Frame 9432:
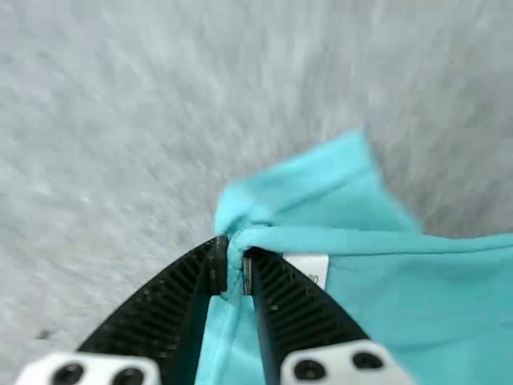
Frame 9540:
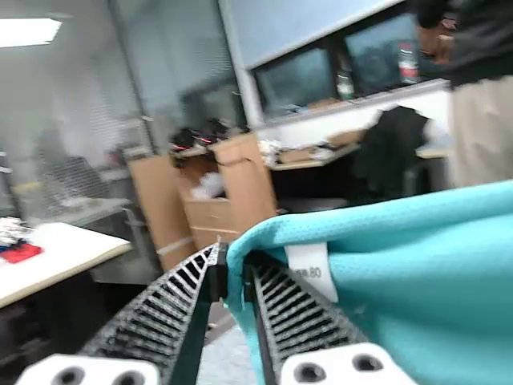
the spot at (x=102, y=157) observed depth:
2.475 meters
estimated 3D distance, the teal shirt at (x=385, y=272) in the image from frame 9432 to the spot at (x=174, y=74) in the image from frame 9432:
0.148 meters
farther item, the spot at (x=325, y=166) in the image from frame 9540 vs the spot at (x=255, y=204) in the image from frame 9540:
The spot at (x=325, y=166) in the image from frame 9540
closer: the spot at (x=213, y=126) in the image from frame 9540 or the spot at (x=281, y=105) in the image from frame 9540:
The spot at (x=213, y=126) in the image from frame 9540
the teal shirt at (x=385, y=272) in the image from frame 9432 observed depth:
0.179 meters
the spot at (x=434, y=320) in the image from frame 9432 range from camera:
0.178 meters
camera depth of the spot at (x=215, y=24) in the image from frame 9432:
0.198 meters
